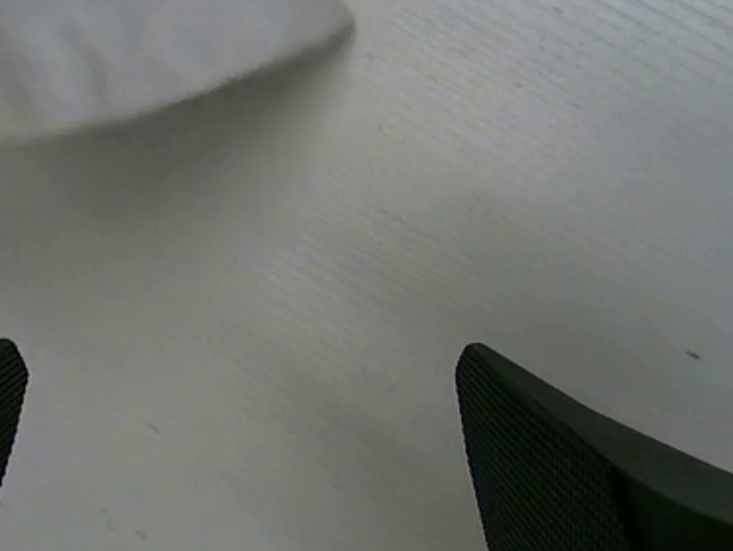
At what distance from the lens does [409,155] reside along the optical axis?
0.275 meters

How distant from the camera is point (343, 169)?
0.925 ft

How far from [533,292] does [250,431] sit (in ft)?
0.408

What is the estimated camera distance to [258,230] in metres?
0.295

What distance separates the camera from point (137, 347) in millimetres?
319

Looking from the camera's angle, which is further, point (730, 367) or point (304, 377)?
point (304, 377)

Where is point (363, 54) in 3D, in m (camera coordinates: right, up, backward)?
(-0.001, 0.077, -0.273)

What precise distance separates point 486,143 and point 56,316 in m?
0.196

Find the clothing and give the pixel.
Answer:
(32, 4)

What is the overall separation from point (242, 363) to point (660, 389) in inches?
5.92

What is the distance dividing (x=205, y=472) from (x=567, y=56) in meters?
0.212

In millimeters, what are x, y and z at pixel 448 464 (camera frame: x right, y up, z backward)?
(30, -69, -291)

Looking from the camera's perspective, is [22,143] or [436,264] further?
[22,143]

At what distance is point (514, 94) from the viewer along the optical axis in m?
0.263

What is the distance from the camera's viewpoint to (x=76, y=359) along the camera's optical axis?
329mm

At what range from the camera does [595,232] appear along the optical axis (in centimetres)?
26.4

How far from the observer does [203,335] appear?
1.016 feet

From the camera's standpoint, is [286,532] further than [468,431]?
Yes
